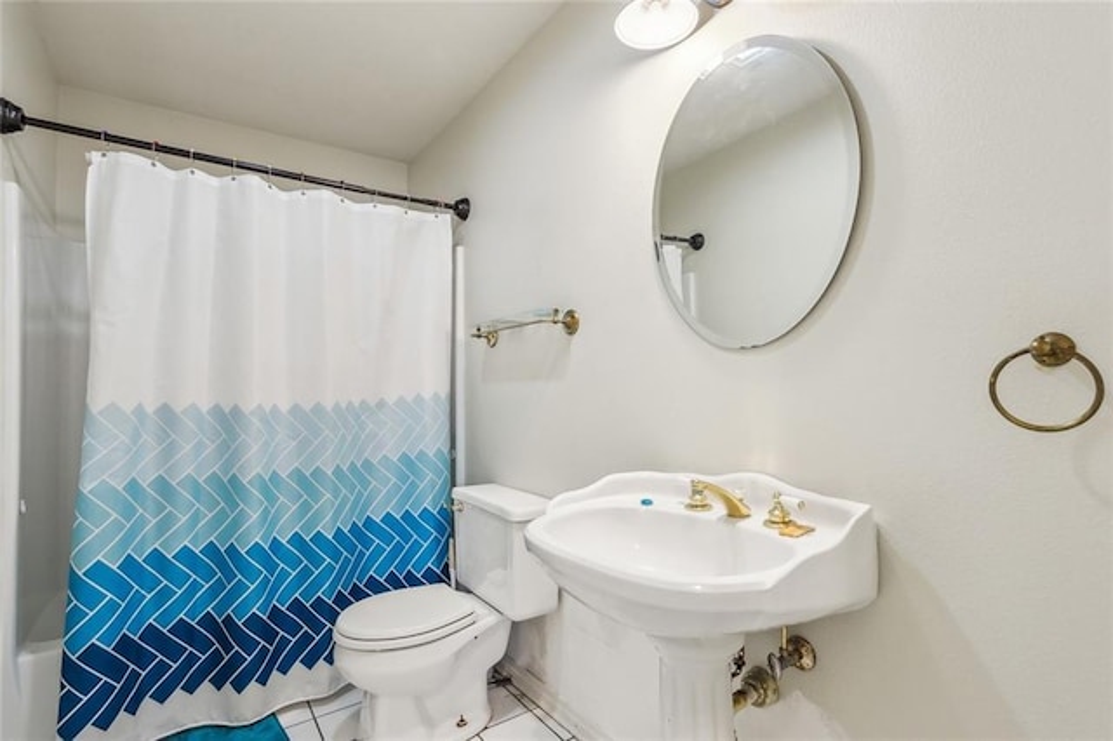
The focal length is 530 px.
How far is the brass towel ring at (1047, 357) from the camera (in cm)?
74.7
